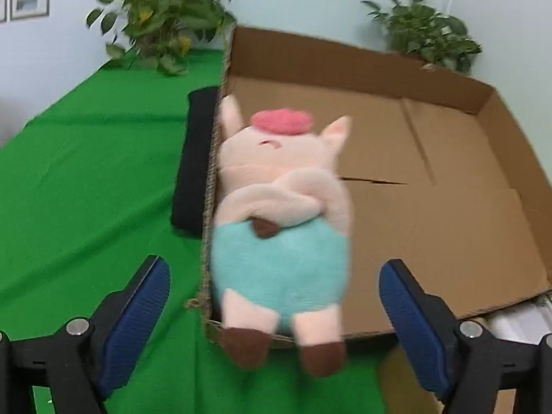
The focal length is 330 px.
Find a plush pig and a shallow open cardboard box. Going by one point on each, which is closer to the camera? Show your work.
Plush pig: at (279, 224), depth ≈ 18.8 cm
Shallow open cardboard box: at (456, 207), depth ≈ 35.7 cm
Compare the depths: 18.8 < 35.7
Answer: plush pig
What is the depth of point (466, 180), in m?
0.392
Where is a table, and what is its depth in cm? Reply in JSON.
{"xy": [58, 207], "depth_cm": 32.1}
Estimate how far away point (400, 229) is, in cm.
31.9
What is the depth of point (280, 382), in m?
0.210
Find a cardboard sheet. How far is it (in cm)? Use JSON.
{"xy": [414, 404], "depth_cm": 16.4}
